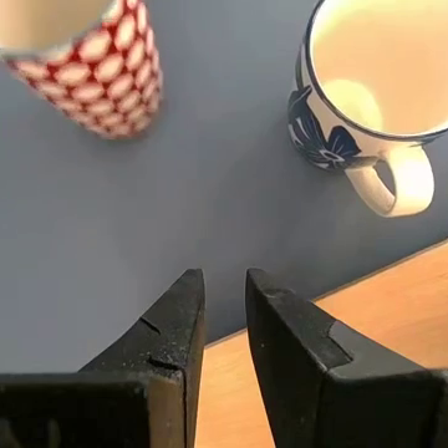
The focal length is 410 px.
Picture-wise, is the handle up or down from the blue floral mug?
Down
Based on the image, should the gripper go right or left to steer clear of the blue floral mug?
Left
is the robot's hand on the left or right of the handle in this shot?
Left
